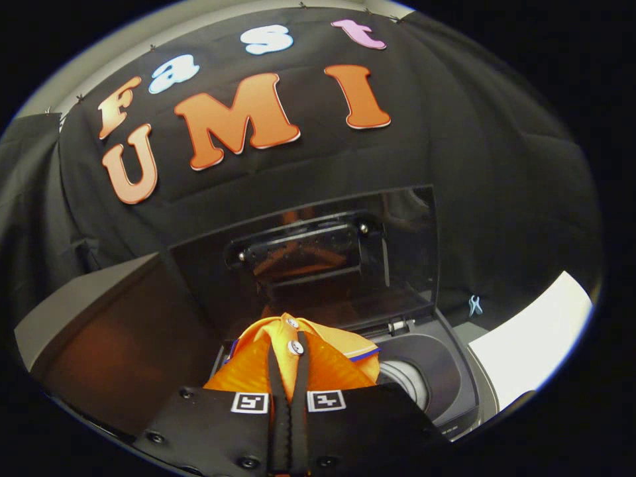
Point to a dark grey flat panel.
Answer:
(110, 318)

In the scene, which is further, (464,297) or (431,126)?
(464,297)

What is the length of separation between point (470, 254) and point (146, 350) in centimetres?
122.1

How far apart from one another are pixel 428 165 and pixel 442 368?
0.724m

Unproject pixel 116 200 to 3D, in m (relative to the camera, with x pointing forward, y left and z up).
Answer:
(0.582, 0.844, 0.198)

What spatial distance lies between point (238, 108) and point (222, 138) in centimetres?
12.6

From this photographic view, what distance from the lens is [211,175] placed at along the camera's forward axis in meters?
0.609

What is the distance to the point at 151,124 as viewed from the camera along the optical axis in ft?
1.606

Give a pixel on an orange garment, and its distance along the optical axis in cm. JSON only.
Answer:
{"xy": [250, 374], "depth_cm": 8.1}

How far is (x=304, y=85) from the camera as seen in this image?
1.688 feet

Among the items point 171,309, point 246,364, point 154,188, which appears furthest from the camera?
point 154,188

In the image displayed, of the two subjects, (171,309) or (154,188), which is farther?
(154,188)

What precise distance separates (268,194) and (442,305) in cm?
109.3

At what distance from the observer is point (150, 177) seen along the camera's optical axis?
1.895 ft

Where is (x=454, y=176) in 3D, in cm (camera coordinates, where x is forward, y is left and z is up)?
(69.5, -56.1, 28.3)

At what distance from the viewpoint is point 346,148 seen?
62.3 cm

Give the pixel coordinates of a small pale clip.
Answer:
(475, 305)

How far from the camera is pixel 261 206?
0.673 m

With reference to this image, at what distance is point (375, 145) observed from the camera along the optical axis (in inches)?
24.68

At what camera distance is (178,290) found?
0.304m
